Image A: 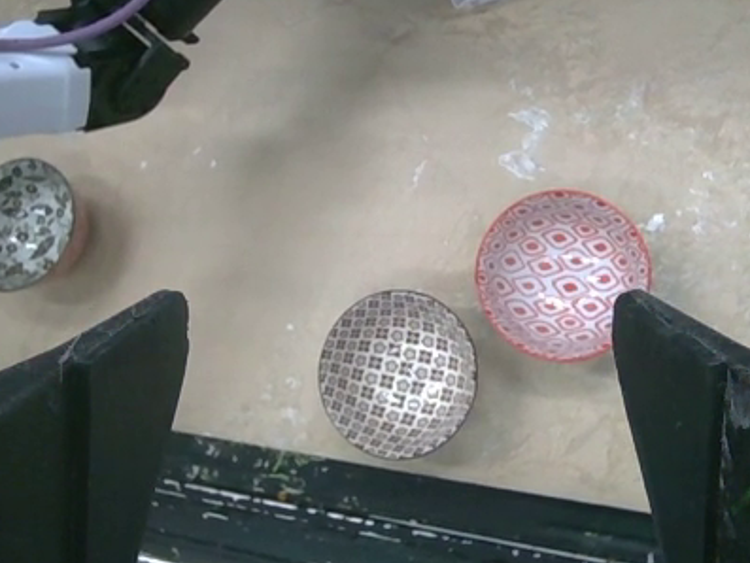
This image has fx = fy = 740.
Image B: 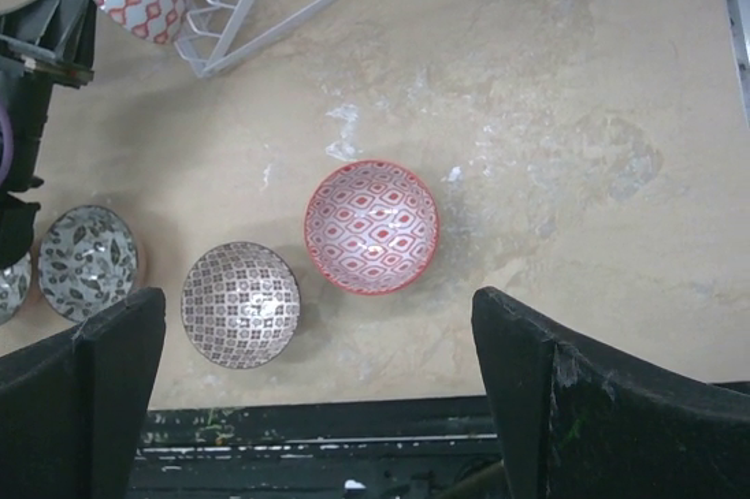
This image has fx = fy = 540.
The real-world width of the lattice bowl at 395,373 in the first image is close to 0.11 metres.
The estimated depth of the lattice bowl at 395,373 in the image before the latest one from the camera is 0.53 metres.
